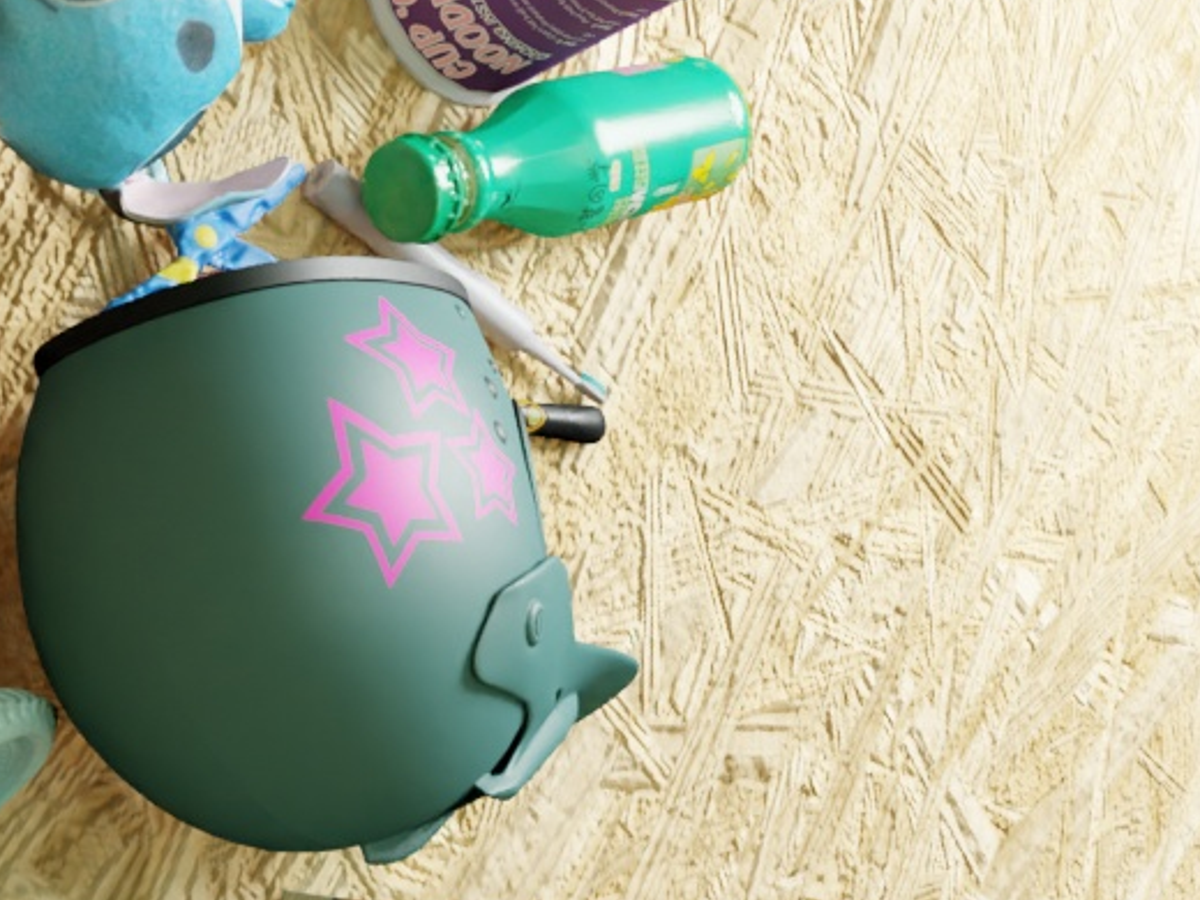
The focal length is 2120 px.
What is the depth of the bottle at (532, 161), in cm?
92.4
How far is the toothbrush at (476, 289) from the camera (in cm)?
92.7
